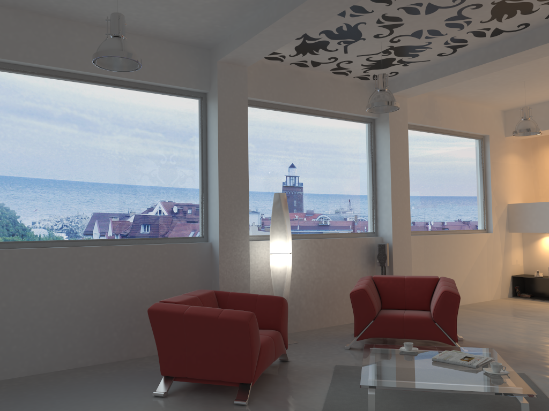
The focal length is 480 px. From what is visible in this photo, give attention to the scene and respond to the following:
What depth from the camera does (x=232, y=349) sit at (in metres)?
3.80

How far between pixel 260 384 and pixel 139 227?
2.21m

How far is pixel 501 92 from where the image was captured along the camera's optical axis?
7.70 m

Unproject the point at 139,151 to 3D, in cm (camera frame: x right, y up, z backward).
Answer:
(-150, 61, -530)

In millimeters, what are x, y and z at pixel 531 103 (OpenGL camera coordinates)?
(4571, 1816, -8454)

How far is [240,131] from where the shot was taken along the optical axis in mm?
5638

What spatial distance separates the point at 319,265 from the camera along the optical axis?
6.44m

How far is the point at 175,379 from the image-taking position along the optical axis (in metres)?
3.97

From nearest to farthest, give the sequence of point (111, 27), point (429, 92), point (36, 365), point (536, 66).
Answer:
point (111, 27) → point (36, 365) → point (536, 66) → point (429, 92)

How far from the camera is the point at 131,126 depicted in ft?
17.3

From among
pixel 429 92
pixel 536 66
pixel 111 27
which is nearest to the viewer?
pixel 111 27

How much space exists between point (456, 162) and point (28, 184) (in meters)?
6.73

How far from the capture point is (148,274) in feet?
16.9

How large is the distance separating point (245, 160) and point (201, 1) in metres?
1.86

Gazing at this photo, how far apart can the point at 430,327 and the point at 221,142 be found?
3.06m

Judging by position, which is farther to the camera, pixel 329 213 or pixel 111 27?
pixel 329 213

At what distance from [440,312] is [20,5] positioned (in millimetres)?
5143

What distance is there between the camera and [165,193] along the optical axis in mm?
5439

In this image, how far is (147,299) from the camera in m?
5.14

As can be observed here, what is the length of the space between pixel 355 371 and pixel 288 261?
1558 mm

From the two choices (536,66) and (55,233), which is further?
(536,66)

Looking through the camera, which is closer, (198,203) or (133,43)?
(133,43)

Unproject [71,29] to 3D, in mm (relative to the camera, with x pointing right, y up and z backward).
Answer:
(-2067, 1794, -4842)
